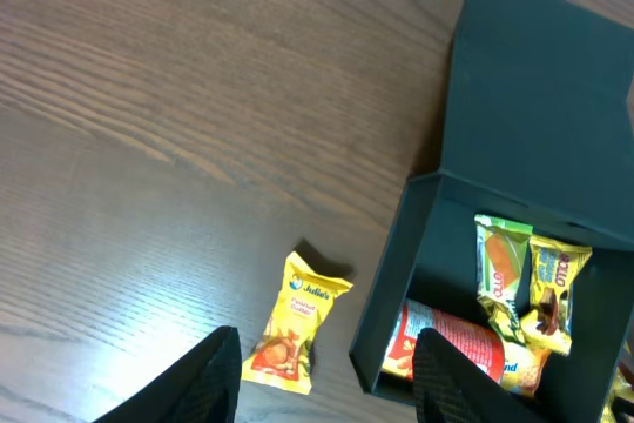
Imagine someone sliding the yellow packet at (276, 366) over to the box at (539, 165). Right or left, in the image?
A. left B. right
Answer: B
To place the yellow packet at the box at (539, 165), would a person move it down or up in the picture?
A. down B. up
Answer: B
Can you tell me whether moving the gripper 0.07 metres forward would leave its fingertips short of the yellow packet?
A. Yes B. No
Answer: A
